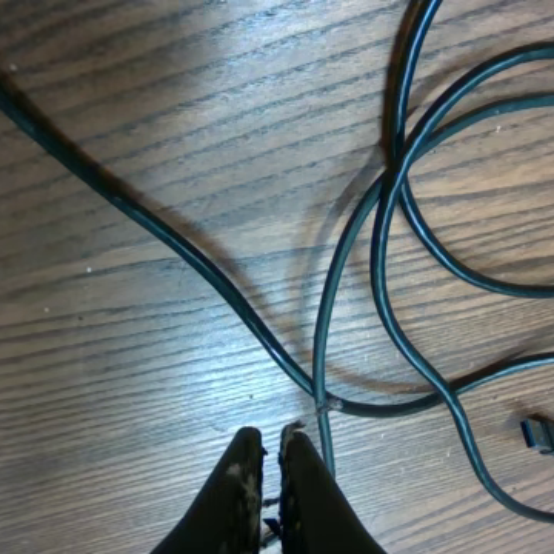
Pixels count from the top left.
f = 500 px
does the small plug seen at <551, 439> fall within 7.3 cm of gripper tips
Answer:
No
